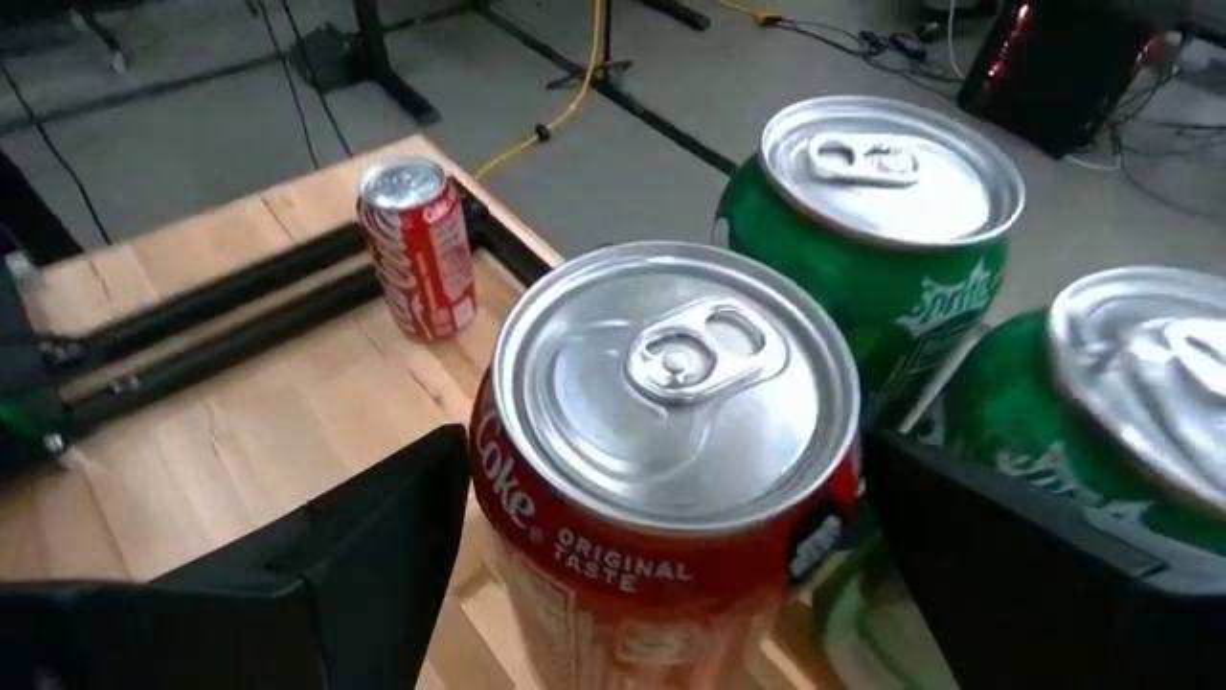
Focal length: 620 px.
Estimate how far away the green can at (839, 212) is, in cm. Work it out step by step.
Real size ≈ 5.5 cm
Endpoints: (759, 149), (977, 321)
Size in pixels = √((977 - 759)² + (321 - 149)²) = 278 px
Depth = focal length · real size / size in pixels = 620 · 5.5 / 278 = 12.3 cm
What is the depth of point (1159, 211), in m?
2.11
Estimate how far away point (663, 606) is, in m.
0.08
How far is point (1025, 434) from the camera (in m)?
0.10
